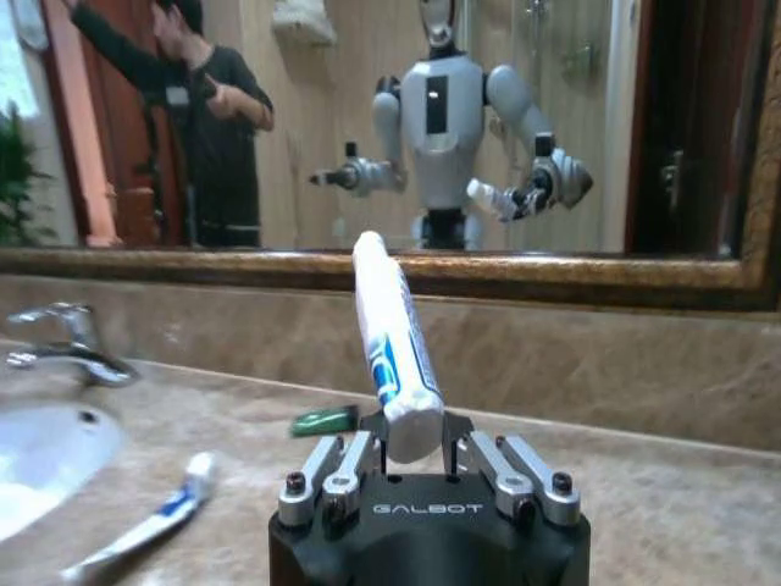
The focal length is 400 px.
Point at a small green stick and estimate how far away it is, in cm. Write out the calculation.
Position in the image: (323, 423)
Edge pixels: (290, 427), (358, 417)
Size in the image = √((358 - 290)² + (427 - 417)²) = 69 px
True size ≈ 9.8 cm
Depth = focal length · true size / size in the image = 400 · 9.8 / 69 = 56.8 cm
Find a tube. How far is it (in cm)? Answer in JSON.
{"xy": [393, 355], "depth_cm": 21.7}
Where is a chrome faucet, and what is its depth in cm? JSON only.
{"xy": [67, 347], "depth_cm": 68.7}
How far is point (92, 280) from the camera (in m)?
0.81
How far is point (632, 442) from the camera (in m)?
0.51
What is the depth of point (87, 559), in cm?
40.8
